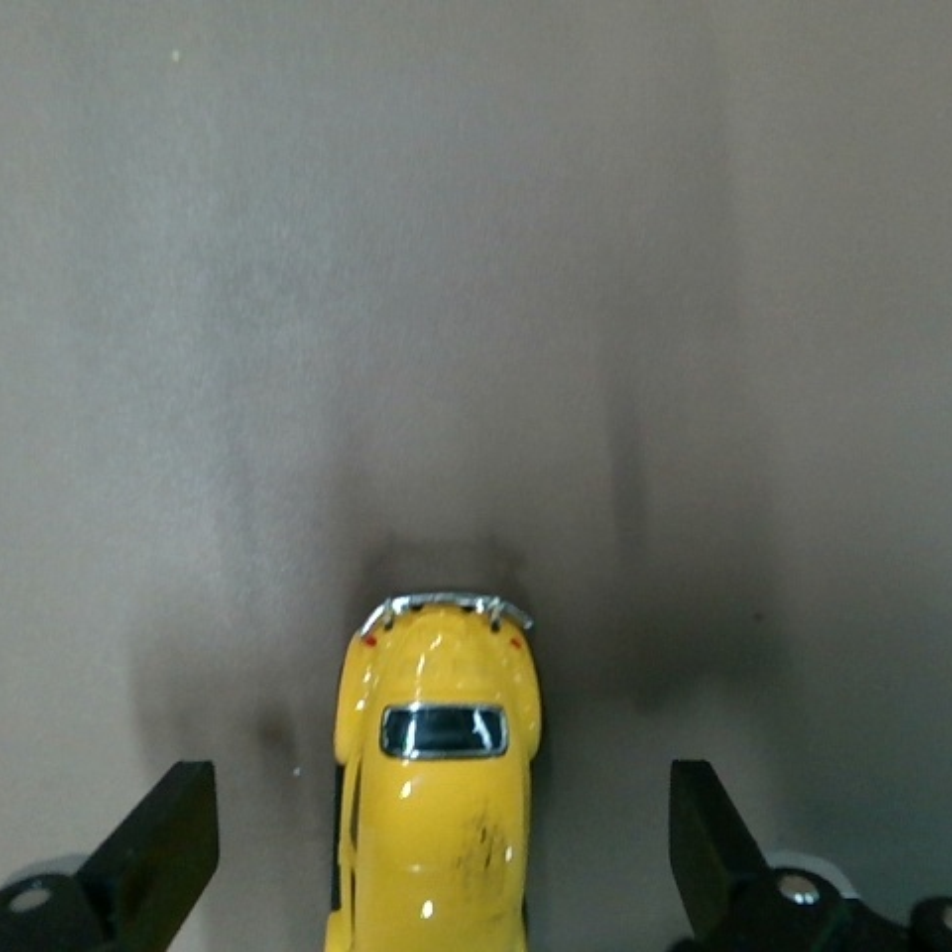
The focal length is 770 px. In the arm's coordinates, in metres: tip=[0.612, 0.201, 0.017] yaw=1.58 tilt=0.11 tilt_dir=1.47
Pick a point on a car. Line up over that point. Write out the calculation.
Car: at (433, 772)
Going straight down, the gripper lands at: (445, 775)
Gap right in the image: about -0.003 m
Gap up in the image: about 0.008 m
Image right, in the arm's axes = (cos(yaw), sin(yaw)) = (cos(1.58), sin(1.58)) = (-0.009, 1.000)
Image up, in the arm's axes = (-sin(yaw), cos(yaw)) = (-1.000, -0.009)
Move = gap right * image right + gap up * image up = -0.003 * (-0.009, 1.000) + 0.008 * (-1.000, -0.009) = (-0.008, -0.003) m
New position = tip + move = (0.612, 0.201) + (-0.008, -0.003) = (0.604, 0.198) m
Distance to move = sqrt((-0.008)^2 + (-0.003)^2) = 0.009 m
Lined up before the move (within 0.02 m)? 0.009 < 0.02, so yes
